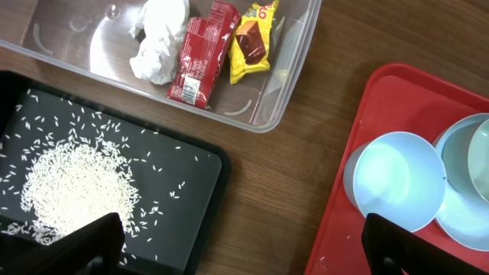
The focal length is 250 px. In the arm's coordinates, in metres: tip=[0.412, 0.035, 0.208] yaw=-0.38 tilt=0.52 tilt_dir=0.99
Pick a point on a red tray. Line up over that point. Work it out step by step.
Red tray: at (413, 102)
Where the gripper would land: (224, 175)
Gap right in the picture: about 0.261 m
Gap up in the picture: about 0.099 m
Picture right, in the arm's axes = (cos(yaw), sin(yaw)) = (cos(-0.38), sin(-0.38)) = (0.929, -0.371)
Picture up, in the arm's axes = (-sin(yaw), cos(yaw)) = (0.371, 0.929)
Move = gap right * picture right + gap up * picture up = 0.261 * (0.929, -0.371) + 0.099 * (0.371, 0.929) = (0.279, -0.005) m
Goal = tip + move = (0.412, 0.035) + (0.279, -0.005) = (0.691, 0.030) m
Distance to move = sqrt(0.279^2 + (-0.005)^2) = 0.279 m
Lined up already (within 0.02 m)? 0.279 >= 0.02, so no
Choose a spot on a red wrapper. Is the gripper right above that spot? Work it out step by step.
Red wrapper: at (209, 31)
Where the gripper would land: (224, 175)
Gap right in the picture: about -0.020 m
Gap up in the picture: about 0.155 m
Picture right, in the arm's axes = (cos(yaw), sin(yaw)) = (cos(-0.38), sin(-0.38)) = (0.929, -0.371)
Picture up, in the arm's axes = (-sin(yaw), cos(yaw)) = (0.371, 0.929)
Move = gap right * picture right + gap up * picture up = -0.020 * (0.929, -0.371) + 0.155 * (0.371, 0.929) = (0.039, 0.151) m
Goal = tip + move = (0.412, 0.035) + (0.039, 0.151) = (0.451, 0.186) m
Distance to move = sqrt(0.039^2 + 0.151^2) = 0.156 m
Lined up (within 0.02 m)? 0.156 >= 0.02, so no
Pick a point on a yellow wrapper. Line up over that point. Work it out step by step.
Yellow wrapper: at (250, 44)
Where the gripper would land: (224, 175)
Gap right in the picture: about 0.024 m
Gap up in the picture: about 0.147 m
Picture right, in the arm's axes = (cos(yaw), sin(yaw)) = (cos(-0.38), sin(-0.38)) = (0.929, -0.371)
Picture up, in the arm's axes = (-sin(yaw), cos(yaw)) = (0.371, 0.929)
Move = gap right * picture right + gap up * picture up = 0.024 * (0.929, -0.371) + 0.147 * (0.371, 0.929) = (0.077, 0.128) m
Goal = tip + move = (0.412, 0.035) + (0.077, 0.128) = (0.489, 0.163) m
Distance to move = sqrt(0.077^2 + 0.128^2) = 0.149 m
Lined up already (within 0.02 m)? 0.149 >= 0.02, so no
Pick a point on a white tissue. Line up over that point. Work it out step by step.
White tissue: at (162, 18)
Where the gripper would land: (224, 175)
Gap right in the picture: about -0.070 m
Gap up in the picture: about 0.168 m
Picture right, in the arm's axes = (cos(yaw), sin(yaw)) = (cos(-0.38), sin(-0.38)) = (0.929, -0.371)
Picture up, in the arm's axes = (-sin(yaw), cos(yaw)) = (0.371, 0.929)
Move = gap right * picture right + gap up * picture up = -0.070 * (0.929, -0.371) + 0.168 * (0.371, 0.929) = (-0.003, 0.182) m
Goal = tip + move = (0.412, 0.035) + (-0.003, 0.182) = (0.409, 0.217) m
Distance to move = sqrt((-0.003)^2 + 0.182^2) = 0.182 m
Lined up already (within 0.02 m)? 0.182 >= 0.02, so no
